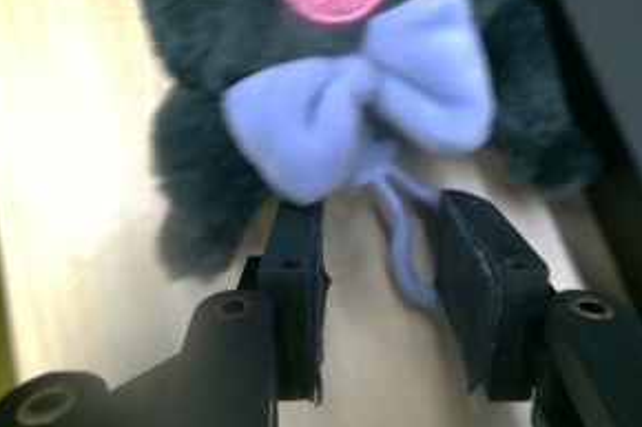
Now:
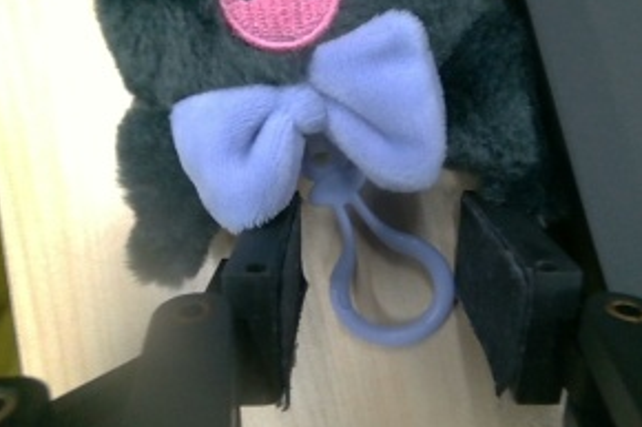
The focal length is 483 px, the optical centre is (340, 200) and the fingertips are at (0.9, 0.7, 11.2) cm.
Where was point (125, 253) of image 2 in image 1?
[154, 248]
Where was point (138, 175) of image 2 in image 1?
[178, 161]
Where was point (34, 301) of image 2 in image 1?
[37, 319]
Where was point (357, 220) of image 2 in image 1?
[402, 191]
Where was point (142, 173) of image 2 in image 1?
[183, 158]
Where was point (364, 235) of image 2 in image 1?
[410, 205]
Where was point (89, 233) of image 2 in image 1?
[101, 240]
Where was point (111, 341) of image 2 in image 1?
[129, 350]
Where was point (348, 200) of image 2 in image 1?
[389, 174]
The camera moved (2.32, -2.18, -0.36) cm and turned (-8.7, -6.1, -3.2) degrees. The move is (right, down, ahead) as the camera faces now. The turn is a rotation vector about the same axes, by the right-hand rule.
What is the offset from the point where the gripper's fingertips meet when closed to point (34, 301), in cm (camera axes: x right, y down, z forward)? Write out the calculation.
Match in image 1: (37, 319)
Lens distortion: small
Without the rotation = (37, 319) rotated by (8.7, 6.1, 3.2) degrees = (106, 225)
Shift in y = 225 - 301 = -76 px
Pixels from centre = 225 - 200 = 25 px
Depth = (focal length * move down - pixels from centre * move ahead) / shift = (483 * (-2.18) - 25 * (-0.36)) / (-76) = (-1052.94 - (-9)) / (-76) = -1043.94 / (-76) = 13.7 cm
Right of the camera = (x - centre x) * depth / focal length = (34 - 340) * 13.7 / 483 = -8.7 cm
Down from the camera = (y - centre y) * depth / focal length = (301 - 200) * 13.7 / 483 = 2.9 cm
Offset = (right, down, depth) - fingertips = (-8.7, 2.9, 13.7) - (0.9, 0.7, 11.2) = (-9.6, 2.2, 2.5) cm
Would closing now pinch that exact spot? no
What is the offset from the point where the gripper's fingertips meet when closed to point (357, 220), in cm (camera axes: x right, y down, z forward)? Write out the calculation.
Match in image 1: (402, 191)
Lens distortion: small
Without the rotation = (402, 191) rotated by (8.7, 6.1, 3.2) degrees = (459, 121)
Shift in x = 459 - 357 = 102 px
Pixels from centre = 459 - 340 = 119 px
Depth = (focal length * move right - pixels from centre * move ahead) / shift = (483 * 2.32 - 119 * (-0.36)) / 102 = (1120.56 - (-42.84)) / 102 = 1163.4 / 102 = 11.4 cm
Right of the camera = (x - centre x) * depth / focal length = (357 - 340) * 11.4 / 483 = 0.4 cm
Down from the camera = (y - centre y) * depth / focal length = (220 - 200) * 11.4 / 483 = 0.5 cm
Offset = (right, down, depth) - fingertips = (0.4, 0.5, 11.4) - (0.9, 0.7, 11.2) = (-0.5, -0.2, 0.2) cm
Would closing now pinch that exact spot? yes
